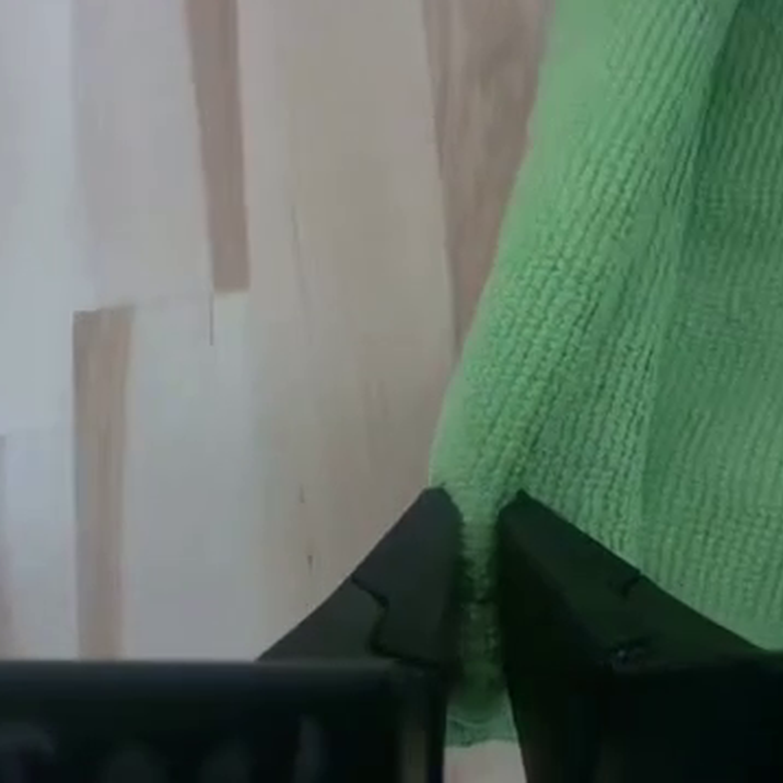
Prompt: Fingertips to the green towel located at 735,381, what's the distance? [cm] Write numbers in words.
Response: five centimetres

